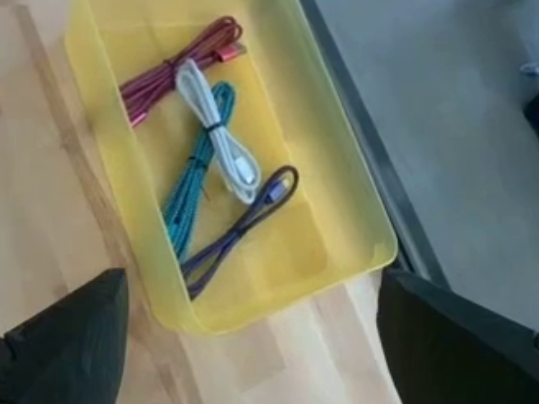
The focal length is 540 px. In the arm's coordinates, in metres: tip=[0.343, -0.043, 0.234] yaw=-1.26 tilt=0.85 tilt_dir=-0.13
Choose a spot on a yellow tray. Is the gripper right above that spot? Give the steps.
Yellow tray: pixel (331, 225)
Where the gripper would land: (49, 380)
Offset right in the picture ≈ 0.219 m
Offset up in the picture ≈ 0.136 m
Picture right, in the arm's axes = (cos(yaw), sin(yaw)) = (cos(-1.26), sin(-1.26)) = (0.306, -0.952)
Picture up, in the arm's axes = (-sin(yaw), cos(yaw)) = (0.952, 0.306)
Move = offset right · picture right + offset up · picture up = 0.219 · (0.306, -0.952) + 0.136 · (0.952, 0.306) = (0.196, -0.167) m
Target = tip + move = (0.343, -0.043) + (0.196, -0.167) = (0.539, -0.210) m
Length of the move = √(0.196² + (-0.167)²) = 0.257 m
Lined up (within 0.02 m)? 0.257 ≥ 0.02, so no
